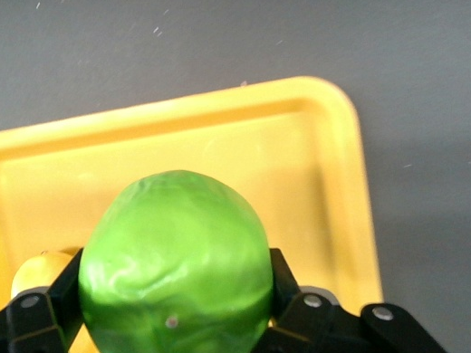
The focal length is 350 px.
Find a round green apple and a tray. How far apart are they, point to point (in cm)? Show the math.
Round green apple: at (177, 271), depth: about 10.8 cm
Tray: at (25, 191), depth: about 30.1 cm
Offset in the image plane: about 14.1 cm
Depth offset = 30.1 - 10.8 = 19.3 cm
Distance = sqrt(offset in the image plane^2 + depth offset^2) = sqrt(14.1^2 + 19.3^2) = 23.9 cm
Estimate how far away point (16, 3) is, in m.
0.289
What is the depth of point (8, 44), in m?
0.293
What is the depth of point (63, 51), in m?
0.286
